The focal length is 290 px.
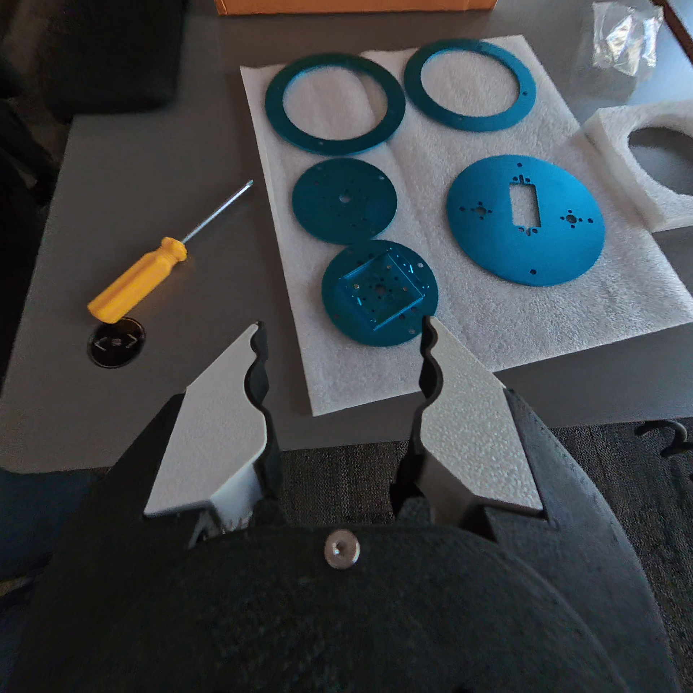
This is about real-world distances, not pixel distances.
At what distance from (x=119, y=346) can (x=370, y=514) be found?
0.784 metres

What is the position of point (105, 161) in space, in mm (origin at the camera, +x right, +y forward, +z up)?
(-192, 231, 147)

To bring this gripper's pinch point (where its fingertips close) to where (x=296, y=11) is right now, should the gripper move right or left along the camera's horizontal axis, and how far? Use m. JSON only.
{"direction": "left", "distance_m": 0.048}

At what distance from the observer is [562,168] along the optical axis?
0.241 metres

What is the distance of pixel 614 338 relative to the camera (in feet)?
0.648

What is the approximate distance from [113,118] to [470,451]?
14.12 inches

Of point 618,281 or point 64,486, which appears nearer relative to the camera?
point 618,281

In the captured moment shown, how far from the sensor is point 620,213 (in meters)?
0.228

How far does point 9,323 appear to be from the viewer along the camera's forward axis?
1.419 ft

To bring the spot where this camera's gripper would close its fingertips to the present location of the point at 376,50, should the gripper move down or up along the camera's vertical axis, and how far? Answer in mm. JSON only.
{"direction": "up", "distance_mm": 273}

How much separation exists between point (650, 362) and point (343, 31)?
39.4cm

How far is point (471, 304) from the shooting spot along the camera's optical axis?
20.2cm

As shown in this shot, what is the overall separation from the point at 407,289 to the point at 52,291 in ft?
0.792

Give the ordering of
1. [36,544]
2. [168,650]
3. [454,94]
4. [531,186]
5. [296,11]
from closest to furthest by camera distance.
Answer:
1. [168,650]
2. [531,186]
3. [454,94]
4. [296,11]
5. [36,544]

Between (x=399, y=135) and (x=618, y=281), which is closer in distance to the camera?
(x=618, y=281)

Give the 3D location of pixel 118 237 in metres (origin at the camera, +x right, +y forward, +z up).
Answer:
(-0.166, 0.212, 0.079)

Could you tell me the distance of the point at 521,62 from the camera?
274mm

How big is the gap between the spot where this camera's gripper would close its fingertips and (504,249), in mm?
145

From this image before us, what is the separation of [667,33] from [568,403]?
0.426 m

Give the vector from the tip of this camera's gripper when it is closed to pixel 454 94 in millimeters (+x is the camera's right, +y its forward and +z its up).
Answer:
(99, 109, 214)

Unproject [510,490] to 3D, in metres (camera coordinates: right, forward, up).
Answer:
(0.035, 0.063, -0.031)

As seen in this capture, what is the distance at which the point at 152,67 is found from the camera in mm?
240

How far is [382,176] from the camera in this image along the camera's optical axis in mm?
229

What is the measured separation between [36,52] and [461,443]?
89.26 inches

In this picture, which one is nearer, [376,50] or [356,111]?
[356,111]

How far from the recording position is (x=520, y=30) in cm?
29.6

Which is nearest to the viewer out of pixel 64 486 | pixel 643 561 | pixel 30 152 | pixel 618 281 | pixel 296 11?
pixel 618 281
